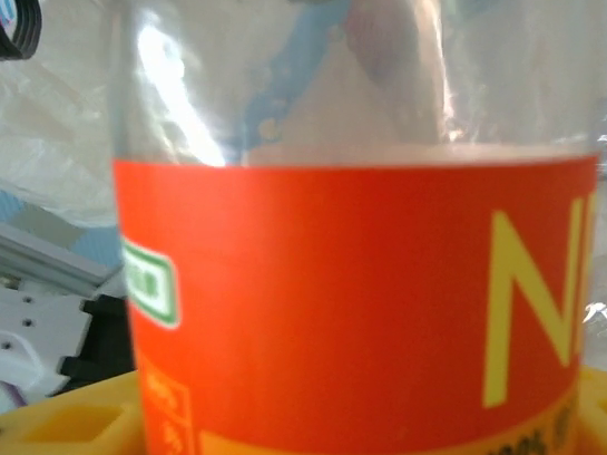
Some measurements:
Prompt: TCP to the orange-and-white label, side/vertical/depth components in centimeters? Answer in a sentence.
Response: In the end effector's own frame, reaching the orange-and-white label takes a move of 0 centimetres to the left, 4 centimetres up and 3 centimetres back.

